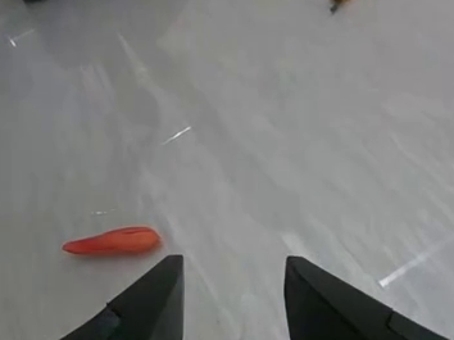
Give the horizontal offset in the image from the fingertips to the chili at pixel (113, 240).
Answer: It's 6.1 cm to the left.
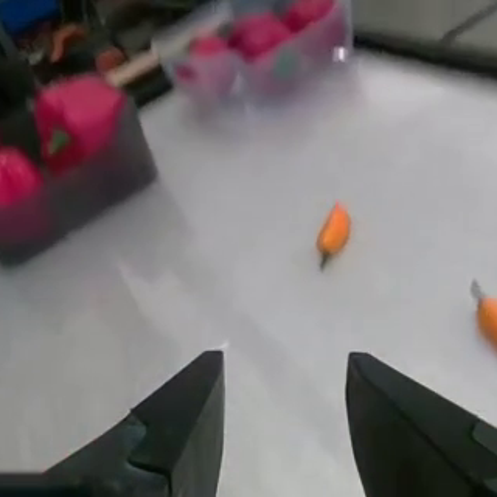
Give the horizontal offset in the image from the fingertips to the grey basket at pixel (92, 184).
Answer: It's 14.9 cm to the left.
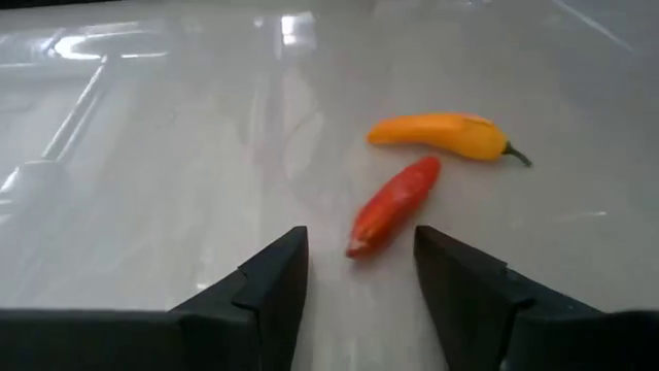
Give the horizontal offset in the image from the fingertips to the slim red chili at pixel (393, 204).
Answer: It's 1.1 cm to the right.
